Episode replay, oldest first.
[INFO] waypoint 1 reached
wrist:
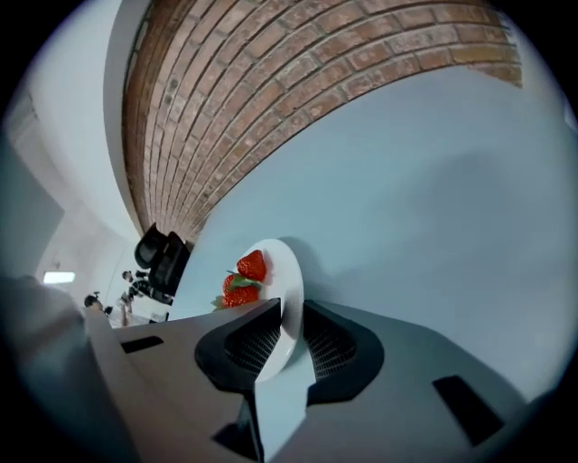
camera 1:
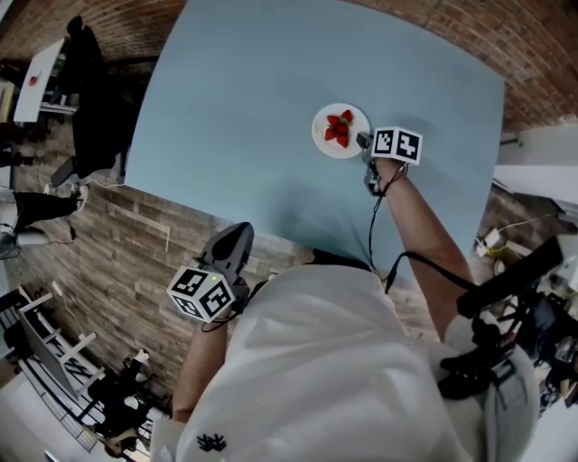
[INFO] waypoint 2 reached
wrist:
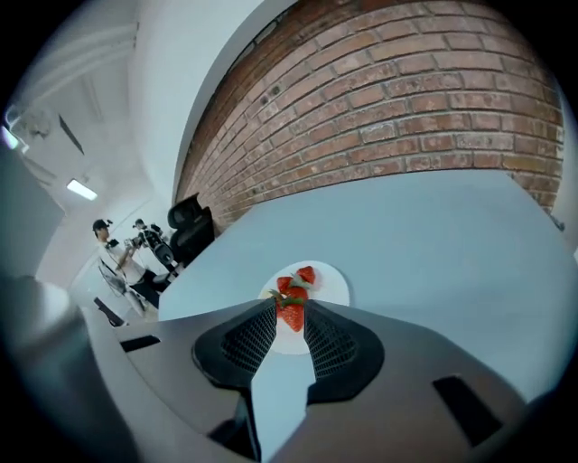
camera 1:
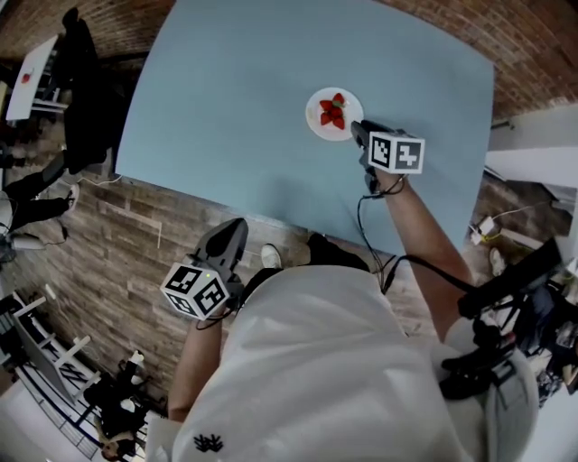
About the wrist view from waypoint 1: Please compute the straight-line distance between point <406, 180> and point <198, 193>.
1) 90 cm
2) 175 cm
1)
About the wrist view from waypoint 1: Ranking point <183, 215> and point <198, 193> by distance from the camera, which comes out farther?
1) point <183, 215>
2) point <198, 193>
1)
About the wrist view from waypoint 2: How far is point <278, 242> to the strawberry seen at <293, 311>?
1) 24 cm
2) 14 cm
1)
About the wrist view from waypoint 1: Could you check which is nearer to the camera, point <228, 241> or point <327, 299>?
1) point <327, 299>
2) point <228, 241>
1)
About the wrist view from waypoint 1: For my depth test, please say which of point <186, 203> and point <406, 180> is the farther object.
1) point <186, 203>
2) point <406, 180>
1)
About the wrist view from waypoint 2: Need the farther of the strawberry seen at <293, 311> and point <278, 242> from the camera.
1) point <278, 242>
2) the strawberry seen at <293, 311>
1)
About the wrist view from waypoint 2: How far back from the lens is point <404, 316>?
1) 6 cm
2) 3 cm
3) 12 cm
3)
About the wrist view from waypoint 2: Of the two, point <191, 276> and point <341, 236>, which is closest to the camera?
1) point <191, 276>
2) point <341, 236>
2)
